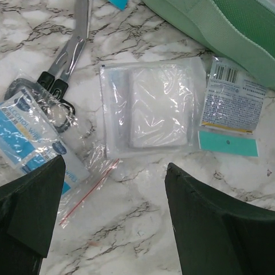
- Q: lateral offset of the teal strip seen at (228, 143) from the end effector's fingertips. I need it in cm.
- 12.0 cm right
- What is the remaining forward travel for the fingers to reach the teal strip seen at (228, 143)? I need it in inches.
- approximately 2.6 in
